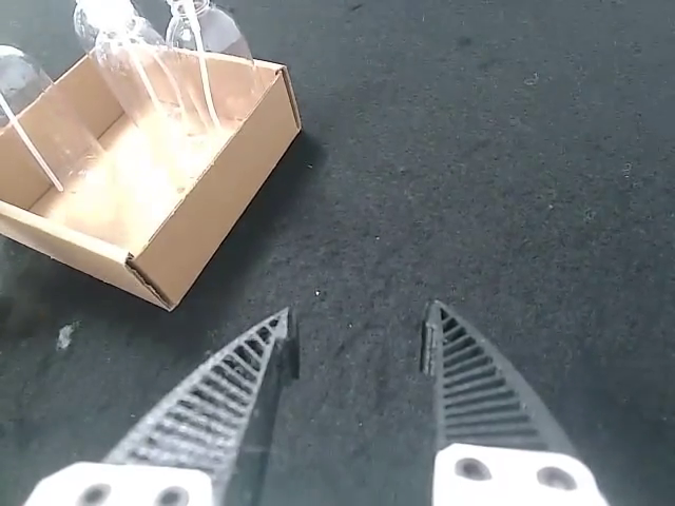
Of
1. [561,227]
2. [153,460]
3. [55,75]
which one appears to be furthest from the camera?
[55,75]

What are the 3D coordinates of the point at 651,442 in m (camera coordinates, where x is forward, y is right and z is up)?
(0.184, 0.124, -0.075)

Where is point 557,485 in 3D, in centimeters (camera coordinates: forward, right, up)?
(7.4, 3.5, -3.7)

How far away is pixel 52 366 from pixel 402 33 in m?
0.31

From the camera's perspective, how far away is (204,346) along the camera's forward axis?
236 millimetres

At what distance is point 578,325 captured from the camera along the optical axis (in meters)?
0.21

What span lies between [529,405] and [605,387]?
132 millimetres

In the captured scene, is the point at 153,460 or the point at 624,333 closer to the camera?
the point at 153,460

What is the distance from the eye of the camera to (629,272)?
222 mm

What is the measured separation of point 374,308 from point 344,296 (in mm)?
17

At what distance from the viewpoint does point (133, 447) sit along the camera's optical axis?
0.09 m

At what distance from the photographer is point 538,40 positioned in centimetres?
31.7

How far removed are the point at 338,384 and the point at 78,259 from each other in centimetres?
15.2

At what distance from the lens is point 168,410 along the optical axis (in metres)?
0.09

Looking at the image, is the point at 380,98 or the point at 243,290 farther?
the point at 380,98

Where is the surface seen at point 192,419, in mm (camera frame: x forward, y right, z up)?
(92, -26, -33)

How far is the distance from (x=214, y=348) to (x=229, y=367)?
13.4 cm

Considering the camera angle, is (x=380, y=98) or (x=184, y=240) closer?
(x=184, y=240)

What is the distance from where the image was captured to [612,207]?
0.24 m

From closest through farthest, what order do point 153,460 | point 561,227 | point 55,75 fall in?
point 153,460, point 561,227, point 55,75

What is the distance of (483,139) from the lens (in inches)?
10.99

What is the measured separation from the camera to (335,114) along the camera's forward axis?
1.020 feet

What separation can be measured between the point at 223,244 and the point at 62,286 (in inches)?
3.72
